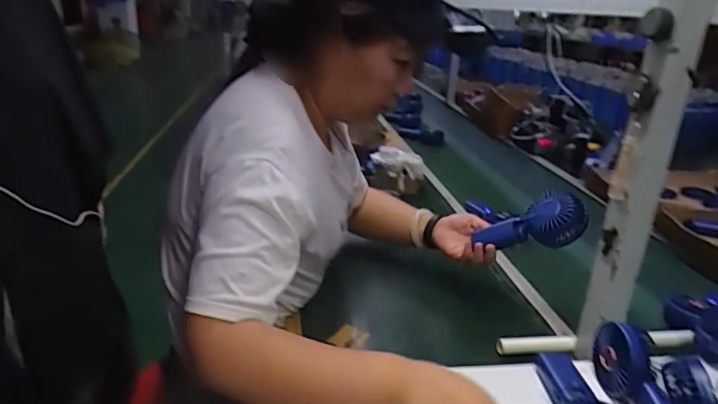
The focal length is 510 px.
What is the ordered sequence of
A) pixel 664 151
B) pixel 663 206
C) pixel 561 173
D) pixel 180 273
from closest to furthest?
pixel 664 151 < pixel 180 273 < pixel 663 206 < pixel 561 173

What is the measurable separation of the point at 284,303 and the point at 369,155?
599 millimetres

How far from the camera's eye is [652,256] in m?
1.155

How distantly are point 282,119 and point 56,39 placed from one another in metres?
0.413

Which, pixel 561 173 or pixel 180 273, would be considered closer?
pixel 180 273

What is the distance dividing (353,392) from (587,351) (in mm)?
401

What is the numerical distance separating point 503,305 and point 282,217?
442 mm

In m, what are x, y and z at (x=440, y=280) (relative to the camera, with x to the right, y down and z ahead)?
(0.145, 0.140, 0.908)

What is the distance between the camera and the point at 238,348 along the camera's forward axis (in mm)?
527

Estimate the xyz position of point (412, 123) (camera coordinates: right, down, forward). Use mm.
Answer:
(243, -357, 2315)

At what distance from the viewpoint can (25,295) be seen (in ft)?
2.226

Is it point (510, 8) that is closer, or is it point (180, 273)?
point (180, 273)

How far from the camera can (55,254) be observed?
2.356 feet

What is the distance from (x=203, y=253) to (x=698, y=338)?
702mm

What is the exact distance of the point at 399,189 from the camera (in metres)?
1.257

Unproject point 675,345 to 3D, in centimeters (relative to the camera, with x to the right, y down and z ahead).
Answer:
(47.4, 21.4, 75.8)

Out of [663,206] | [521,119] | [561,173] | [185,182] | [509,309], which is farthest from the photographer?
[521,119]

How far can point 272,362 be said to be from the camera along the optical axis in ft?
1.693

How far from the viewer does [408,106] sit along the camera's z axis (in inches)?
114.60

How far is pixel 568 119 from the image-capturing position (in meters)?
2.110

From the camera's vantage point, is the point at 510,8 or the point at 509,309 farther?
the point at 510,8

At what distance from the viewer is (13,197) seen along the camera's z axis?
0.629m

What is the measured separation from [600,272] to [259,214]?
453mm
